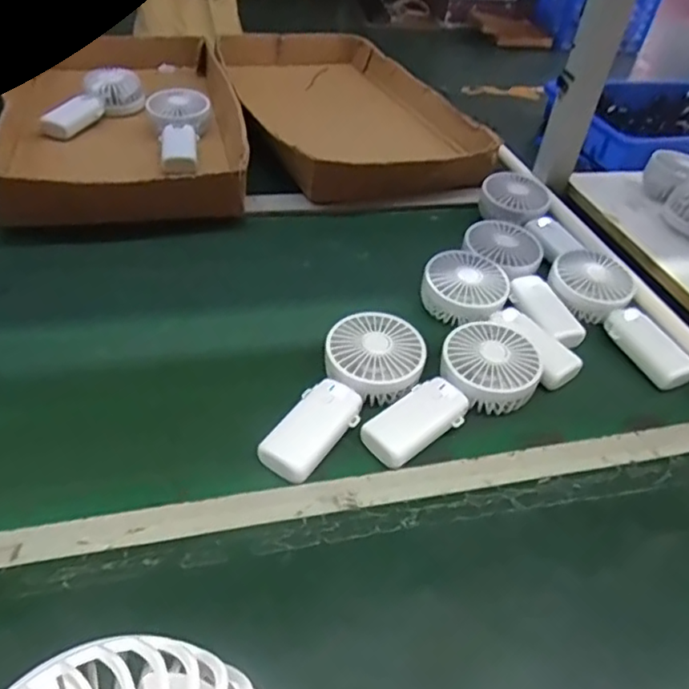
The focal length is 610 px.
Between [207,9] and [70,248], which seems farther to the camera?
[207,9]

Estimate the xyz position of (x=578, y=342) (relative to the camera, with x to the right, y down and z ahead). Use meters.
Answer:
(0.234, -0.002, 0.615)

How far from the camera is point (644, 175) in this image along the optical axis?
0.83m

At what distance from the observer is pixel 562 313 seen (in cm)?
63.7

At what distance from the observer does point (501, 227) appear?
694 mm

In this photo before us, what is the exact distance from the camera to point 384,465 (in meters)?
0.50

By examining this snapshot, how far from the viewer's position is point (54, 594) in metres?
0.38

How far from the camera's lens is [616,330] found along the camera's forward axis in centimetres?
62.3

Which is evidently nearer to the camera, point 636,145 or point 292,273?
point 292,273

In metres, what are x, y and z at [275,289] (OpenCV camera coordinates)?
(-0.073, -0.058, 0.651)

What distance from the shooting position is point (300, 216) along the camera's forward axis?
761 millimetres

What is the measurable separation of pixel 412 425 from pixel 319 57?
84.8cm

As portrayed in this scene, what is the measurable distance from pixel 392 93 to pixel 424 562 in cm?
84.2

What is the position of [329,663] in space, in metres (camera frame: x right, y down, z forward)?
(-0.009, 0.190, 0.366)

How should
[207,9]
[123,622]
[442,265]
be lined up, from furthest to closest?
[207,9], [442,265], [123,622]

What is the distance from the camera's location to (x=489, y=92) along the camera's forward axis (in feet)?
3.72

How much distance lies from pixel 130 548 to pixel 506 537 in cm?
26.3

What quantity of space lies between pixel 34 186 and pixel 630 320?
0.63 m

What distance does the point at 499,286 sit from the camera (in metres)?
0.63

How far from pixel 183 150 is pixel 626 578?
676 mm

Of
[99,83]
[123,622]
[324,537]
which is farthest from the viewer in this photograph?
[99,83]

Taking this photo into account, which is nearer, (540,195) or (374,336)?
(374,336)

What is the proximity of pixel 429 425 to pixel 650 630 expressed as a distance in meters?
0.21
